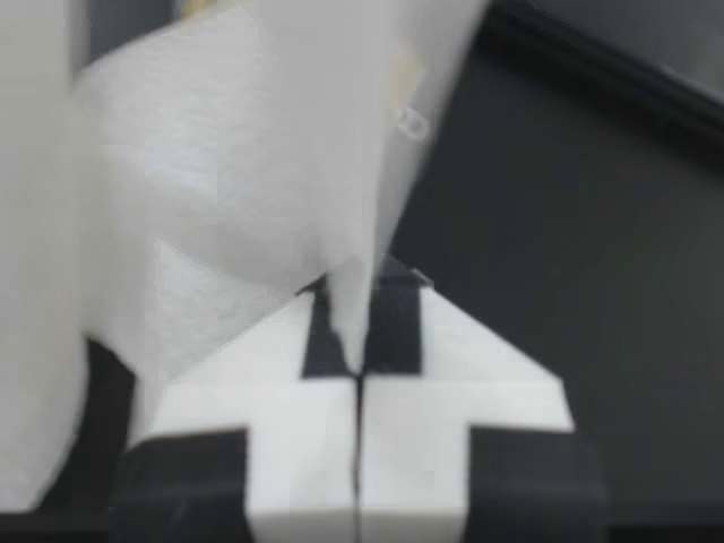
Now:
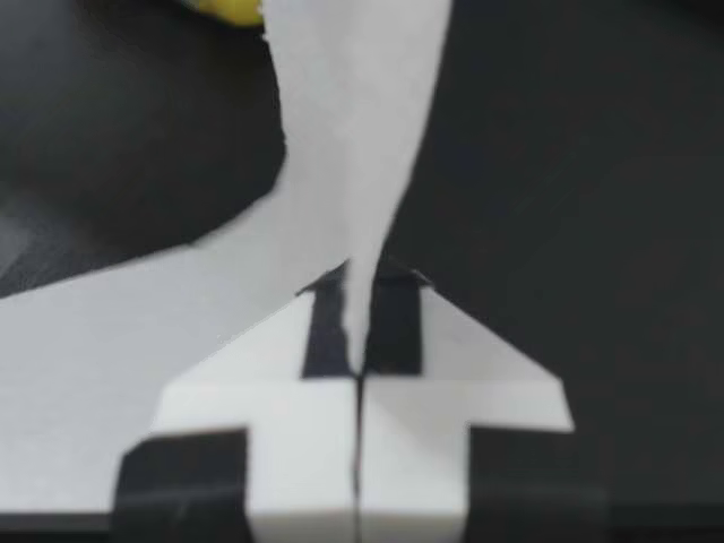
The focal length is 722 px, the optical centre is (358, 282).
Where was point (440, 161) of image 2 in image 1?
[520, 261]
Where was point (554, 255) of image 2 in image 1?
[623, 339]
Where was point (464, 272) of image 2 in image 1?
[559, 354]
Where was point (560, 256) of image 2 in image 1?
[628, 340]
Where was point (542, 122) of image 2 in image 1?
[590, 231]
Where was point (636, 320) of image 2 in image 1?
[695, 392]
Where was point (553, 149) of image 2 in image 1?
[603, 253]
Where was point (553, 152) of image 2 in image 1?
[603, 255]
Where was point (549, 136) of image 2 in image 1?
[597, 242]
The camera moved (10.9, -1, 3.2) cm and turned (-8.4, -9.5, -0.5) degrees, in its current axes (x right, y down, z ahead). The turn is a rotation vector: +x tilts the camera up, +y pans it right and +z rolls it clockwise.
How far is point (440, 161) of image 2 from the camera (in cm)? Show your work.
Match in image 1: (520, 261)
Lens distortion: small
Without the rotation = (520, 261) rotated by (8.4, 9.5, 0.5) degrees = (656, 152)
Disparity in x = 656 - 440 = 216 px
Pixels from centre = 656 - 358 = 298 px
Depth = (focal length * move right - pixels from centre * move ahead) / disparity = (722 * 10.9 - 298 * 3.2) / 216 = (7869.8 - 953.6) / 216 = 6916.2 / 216 = 32.0 cm
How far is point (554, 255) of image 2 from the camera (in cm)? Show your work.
Match in image 1: (623, 339)
Lens distortion: small
Without the rotation = (623, 339) rotated by (8.4, 9.5, 0.5) degrees = (769, 236)
Disparity in x = 769 - 554 = 215 px
Pixels from centre = 769 - 358 = 411 px
Depth = (focal length * move right - pixels from centre * move ahead) / disparity = (722 * 10.9 - 411 * 3.2) / 215 = (7869.8 - 1315.2) / 215 = 6554.6 / 215 = 30.5 cm
